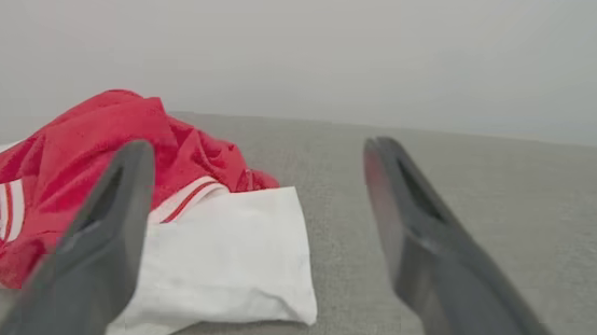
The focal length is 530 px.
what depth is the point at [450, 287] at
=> 7.4 cm
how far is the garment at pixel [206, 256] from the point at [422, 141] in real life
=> 25.3 cm
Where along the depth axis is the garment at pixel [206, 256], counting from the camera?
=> 28.7 cm
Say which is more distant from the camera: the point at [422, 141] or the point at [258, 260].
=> The point at [422, 141]
